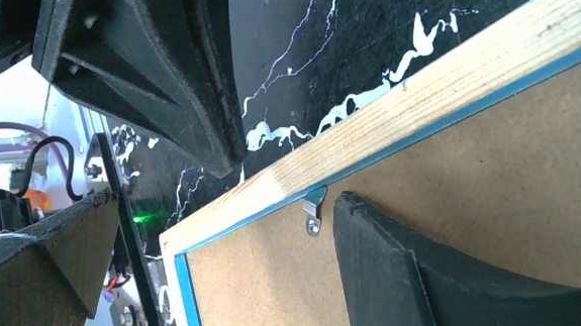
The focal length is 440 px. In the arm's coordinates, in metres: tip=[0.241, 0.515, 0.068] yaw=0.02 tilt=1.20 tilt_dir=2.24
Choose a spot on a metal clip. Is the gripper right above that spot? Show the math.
Metal clip: pixel (314, 198)
Spot straight below the gripper: (286, 193)
Gap right in the image: about 0.009 m
Gap up in the image: about -0.002 m
Image right, in the arm's axes = (cos(yaw), sin(yaw)) = (cos(0.02), sin(0.02)) = (1.000, 0.020)
Image up, in the arm's axes = (-sin(yaw), cos(yaw)) = (-0.020, 1.000)
Move = gap right * image right + gap up * image up = 0.009 * (1.000, 0.020) + (-0.002) * (-0.020, 1.000) = (0.009, -0.002) m
New position = tip + move = (0.241, 0.515) + (0.009, -0.002) = (0.250, 0.513) m
Distance to move = sqrt(0.009^2 + (-0.002)^2) = 0.009 m
Lined up (within 0.02 m)? 0.009 < 0.02, so yes
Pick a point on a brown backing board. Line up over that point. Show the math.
Brown backing board: pixel (538, 186)
Spot straight below the gripper: (286, 193)
Gap right in the image: about 0.082 m
Gap up in the image: about 0.009 m
Image right, in the arm's axes = (cos(yaw), sin(yaw)) = (cos(0.02), sin(0.02)) = (1.000, 0.020)
Image up, in the arm's axes = (-sin(yaw), cos(yaw)) = (-0.020, 1.000)
Move = gap right * image right + gap up * image up = 0.082 * (1.000, 0.020) + 0.009 * (-0.020, 1.000) = (0.082, 0.011) m
New position = tip + move = (0.241, 0.515) + (0.082, 0.011) = (0.323, 0.526) m
Distance to move = sqrt(0.082^2 + 0.011^2) = 0.083 m
Lined up before the move (within 0.02 m)? 0.083 >= 0.02, so no
